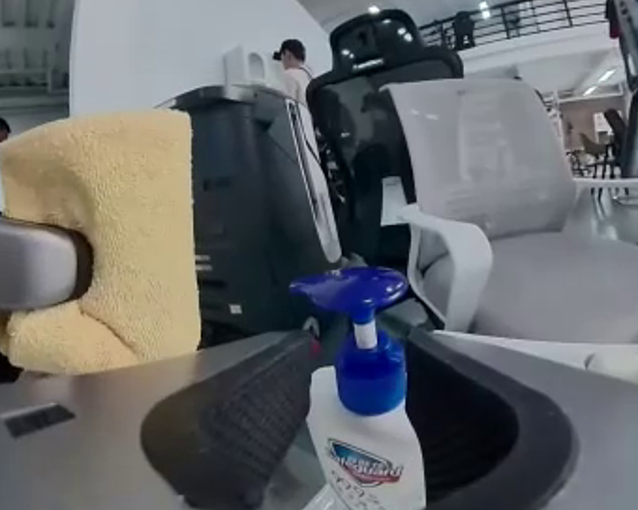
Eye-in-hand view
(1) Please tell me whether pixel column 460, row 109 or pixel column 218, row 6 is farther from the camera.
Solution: Pixel column 218, row 6.
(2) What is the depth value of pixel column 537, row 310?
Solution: 34.0 cm.
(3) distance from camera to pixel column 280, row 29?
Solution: 243.7 cm.
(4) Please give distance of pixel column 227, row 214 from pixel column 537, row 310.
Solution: 88.7 cm.
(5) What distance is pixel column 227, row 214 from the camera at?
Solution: 94.2 cm.
